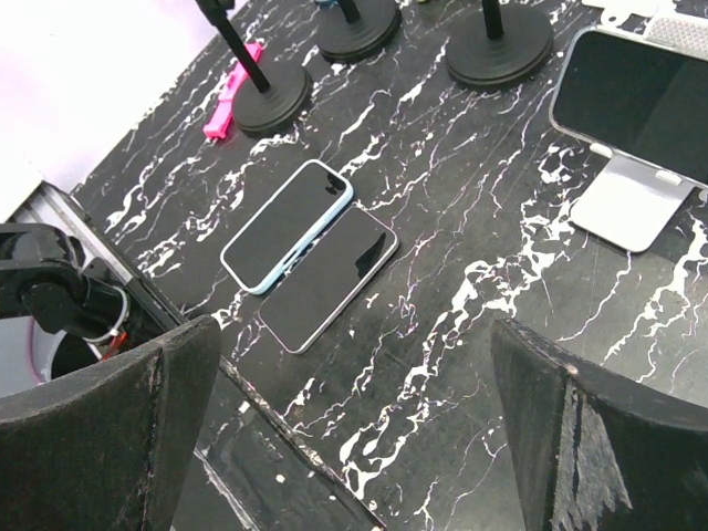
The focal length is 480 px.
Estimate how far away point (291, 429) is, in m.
0.416
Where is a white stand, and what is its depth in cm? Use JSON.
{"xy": [633, 205], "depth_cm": 38.2}
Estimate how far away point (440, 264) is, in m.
0.429
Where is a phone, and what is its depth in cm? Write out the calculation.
Location: (683, 108)
Edges: (665, 169), (695, 56)
Apparent size = √((695 - 665)² + (169 - 56)²) = 117 px
Real size ≈ 7.2 cm
Distance = focal length × real size / apparent size = 480 × 7.2 / 117 = 29.5 cm
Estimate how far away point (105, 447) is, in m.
0.086
